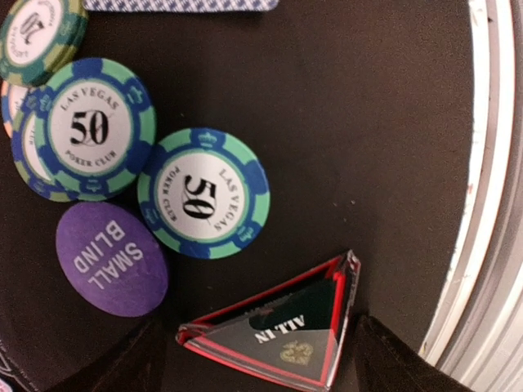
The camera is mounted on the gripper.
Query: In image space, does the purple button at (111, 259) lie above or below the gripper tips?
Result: above
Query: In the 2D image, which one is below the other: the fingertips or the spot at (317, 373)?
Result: the spot at (317, 373)
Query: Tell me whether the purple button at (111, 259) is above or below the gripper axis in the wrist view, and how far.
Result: 30 millimetres up
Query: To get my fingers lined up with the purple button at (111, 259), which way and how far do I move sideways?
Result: 50 millimetres to the left
